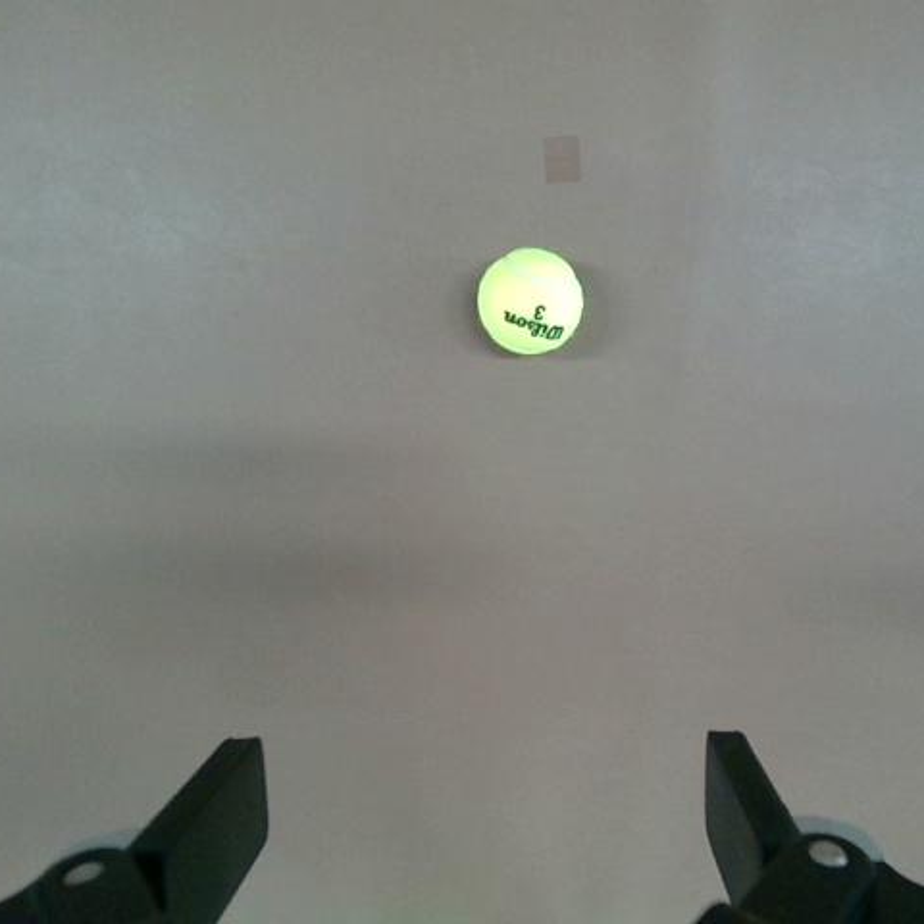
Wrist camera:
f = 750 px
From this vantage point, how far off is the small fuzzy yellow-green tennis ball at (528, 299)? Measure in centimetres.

46.0 centimetres

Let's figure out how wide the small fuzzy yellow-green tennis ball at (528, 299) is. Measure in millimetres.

66 millimetres

